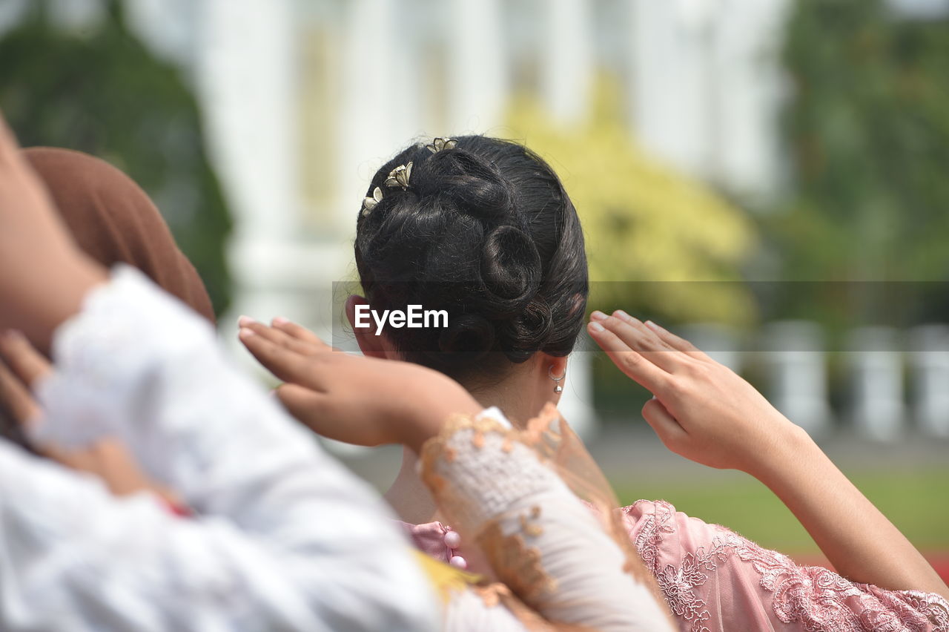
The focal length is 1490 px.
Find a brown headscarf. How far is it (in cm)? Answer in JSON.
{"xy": [116, 221], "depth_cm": 120.3}
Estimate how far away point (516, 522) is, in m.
1.150
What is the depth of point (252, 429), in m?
1.019
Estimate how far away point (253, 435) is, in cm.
101.8
